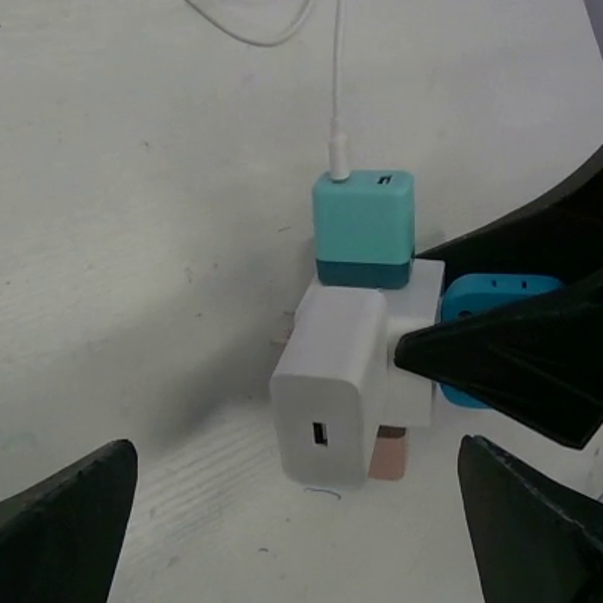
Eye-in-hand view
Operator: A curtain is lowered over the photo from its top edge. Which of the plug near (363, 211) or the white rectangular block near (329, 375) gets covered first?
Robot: the plug
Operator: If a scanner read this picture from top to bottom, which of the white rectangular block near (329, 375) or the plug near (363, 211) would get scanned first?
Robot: the plug
